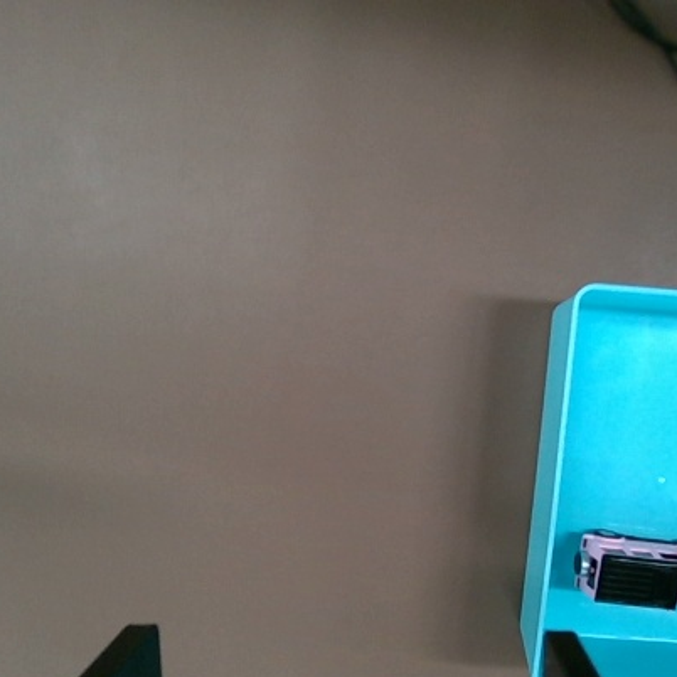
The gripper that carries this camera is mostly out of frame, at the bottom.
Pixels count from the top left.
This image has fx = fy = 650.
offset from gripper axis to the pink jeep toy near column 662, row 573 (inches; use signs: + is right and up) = (9, -5)
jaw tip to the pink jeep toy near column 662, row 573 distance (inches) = 17
